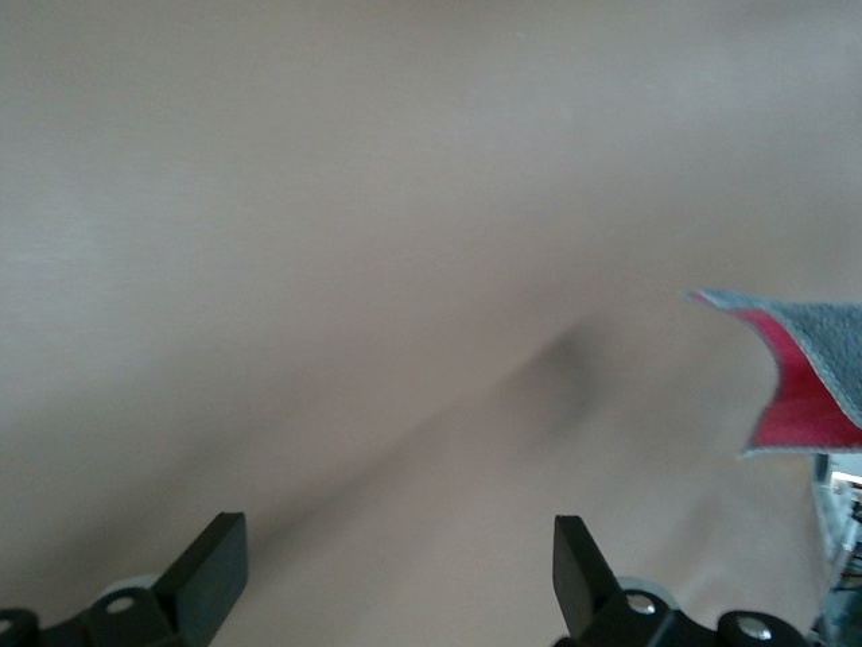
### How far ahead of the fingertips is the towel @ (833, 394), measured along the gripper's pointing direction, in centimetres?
Approximately 18.5 centimetres.

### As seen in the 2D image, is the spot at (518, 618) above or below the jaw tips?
Below.

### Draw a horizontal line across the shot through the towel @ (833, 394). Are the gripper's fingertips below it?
Yes.

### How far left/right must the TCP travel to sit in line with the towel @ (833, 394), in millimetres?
277 millimetres right.

